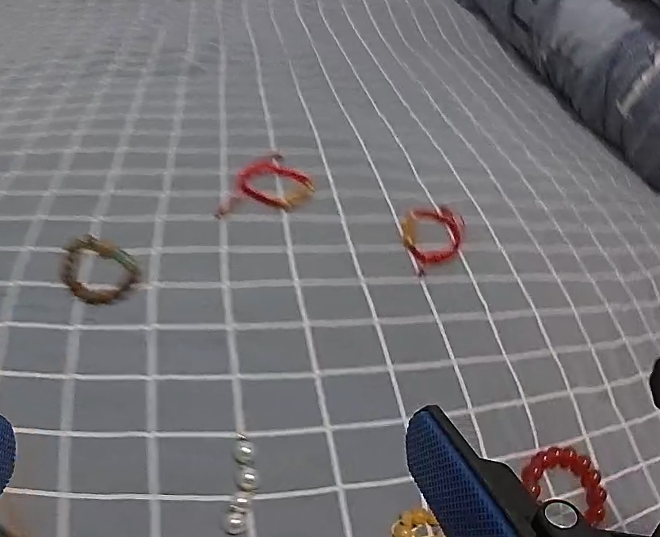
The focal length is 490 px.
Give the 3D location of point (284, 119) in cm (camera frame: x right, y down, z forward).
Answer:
(-4.7, -16.9, 53.5)

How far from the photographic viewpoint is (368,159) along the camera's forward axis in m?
0.504

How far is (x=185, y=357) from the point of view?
0.927ft

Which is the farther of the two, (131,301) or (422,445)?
(131,301)

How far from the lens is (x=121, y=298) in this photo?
0.302m

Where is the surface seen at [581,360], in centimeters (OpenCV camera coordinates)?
(21.2, 7.1, 35.9)

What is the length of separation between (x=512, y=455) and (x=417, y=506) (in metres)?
0.079

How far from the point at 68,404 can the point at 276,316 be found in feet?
0.473

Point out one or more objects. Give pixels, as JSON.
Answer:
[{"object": "red bead bracelet", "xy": [566, 481]}, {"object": "pearl bracelet", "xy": [242, 485]}, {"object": "yellow bead bracelet", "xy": [417, 531]}]

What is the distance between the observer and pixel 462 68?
2.622 ft

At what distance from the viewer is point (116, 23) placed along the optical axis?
0.697 meters

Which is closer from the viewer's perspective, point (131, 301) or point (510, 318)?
point (131, 301)

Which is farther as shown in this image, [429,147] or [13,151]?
[429,147]

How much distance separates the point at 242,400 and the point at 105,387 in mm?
81

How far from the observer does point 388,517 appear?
0.794 feet

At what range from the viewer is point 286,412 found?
10.78 inches

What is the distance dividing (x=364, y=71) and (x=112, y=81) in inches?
14.53

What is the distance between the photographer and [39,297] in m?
0.284
